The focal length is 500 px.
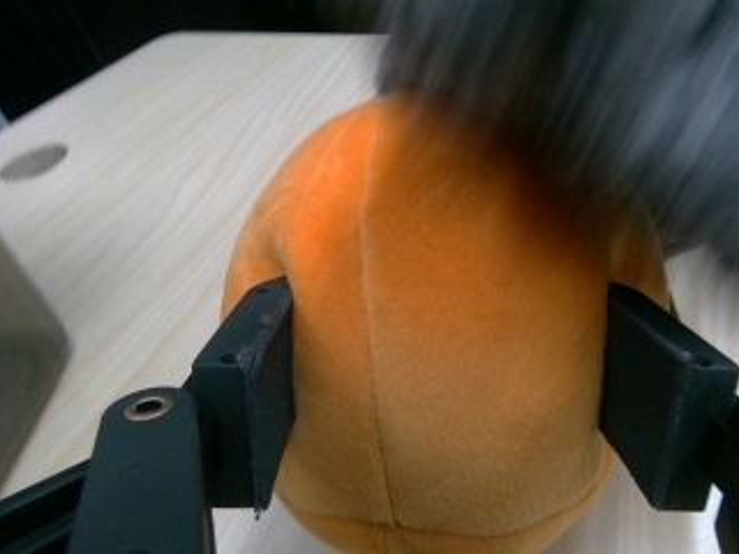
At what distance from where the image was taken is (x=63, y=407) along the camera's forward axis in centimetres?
22.2

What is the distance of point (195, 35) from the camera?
55.4 cm

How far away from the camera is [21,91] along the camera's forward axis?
2.11 metres

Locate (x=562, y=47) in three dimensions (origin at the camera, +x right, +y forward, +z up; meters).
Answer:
(0.029, 0.074, 0.035)

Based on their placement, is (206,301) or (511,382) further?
(206,301)

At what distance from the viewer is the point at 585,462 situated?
8.8 centimetres

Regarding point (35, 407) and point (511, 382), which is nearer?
point (511, 382)

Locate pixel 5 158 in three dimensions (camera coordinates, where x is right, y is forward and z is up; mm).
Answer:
(-287, 409, 94)

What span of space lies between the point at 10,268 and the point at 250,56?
343 mm

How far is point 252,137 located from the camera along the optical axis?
36.7cm

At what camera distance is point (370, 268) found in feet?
0.27

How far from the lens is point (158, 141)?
15.21 inches

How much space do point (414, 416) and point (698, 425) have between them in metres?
0.04

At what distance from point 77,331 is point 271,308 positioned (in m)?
0.21

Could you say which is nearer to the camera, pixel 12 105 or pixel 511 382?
pixel 511 382

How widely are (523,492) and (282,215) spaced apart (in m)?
0.06

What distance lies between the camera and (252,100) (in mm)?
413

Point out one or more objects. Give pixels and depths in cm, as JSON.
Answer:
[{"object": "orange plush toy", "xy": [437, 335], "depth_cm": 8.0}]
